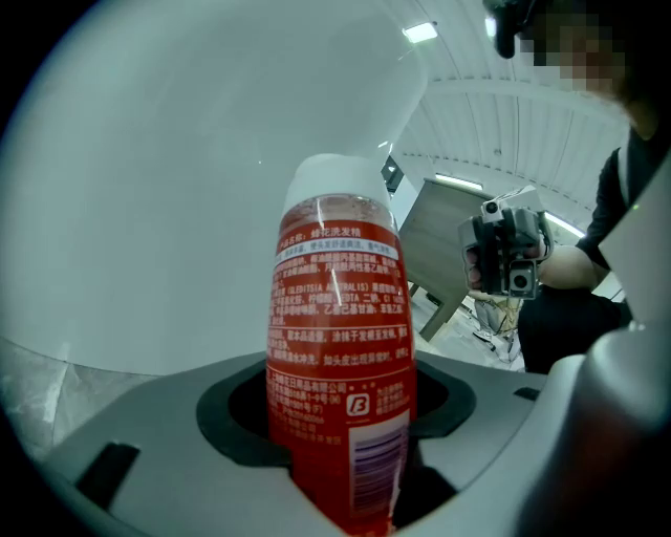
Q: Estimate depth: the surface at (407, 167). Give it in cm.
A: 400.5 centimetres.
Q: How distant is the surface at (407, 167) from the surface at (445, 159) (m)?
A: 1.317 metres.
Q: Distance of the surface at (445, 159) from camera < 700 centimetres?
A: Yes.
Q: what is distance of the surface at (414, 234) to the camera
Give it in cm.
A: 82.8 centimetres.
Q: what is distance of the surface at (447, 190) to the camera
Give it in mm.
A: 711 millimetres.
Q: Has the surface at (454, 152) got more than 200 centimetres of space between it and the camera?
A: Yes.
